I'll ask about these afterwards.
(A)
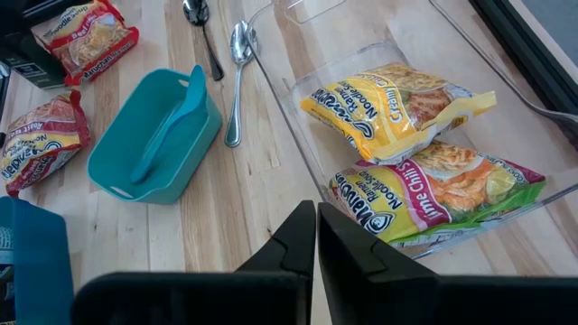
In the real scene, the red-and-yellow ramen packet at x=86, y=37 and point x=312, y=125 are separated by 38.4cm, point to point.
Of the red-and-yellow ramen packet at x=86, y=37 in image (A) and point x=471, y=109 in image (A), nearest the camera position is point x=471, y=109 in image (A).
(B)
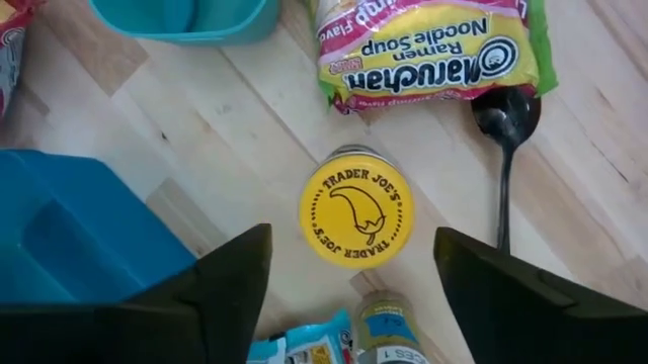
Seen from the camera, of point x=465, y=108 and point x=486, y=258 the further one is point x=465, y=108.
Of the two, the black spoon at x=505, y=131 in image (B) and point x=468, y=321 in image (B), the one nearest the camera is point x=468, y=321 in image (B).
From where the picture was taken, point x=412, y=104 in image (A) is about 23.3cm away.
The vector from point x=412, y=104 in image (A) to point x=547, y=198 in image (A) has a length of 15.4cm.
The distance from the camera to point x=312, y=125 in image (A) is 34.3cm.
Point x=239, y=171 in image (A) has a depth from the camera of 34.6cm.
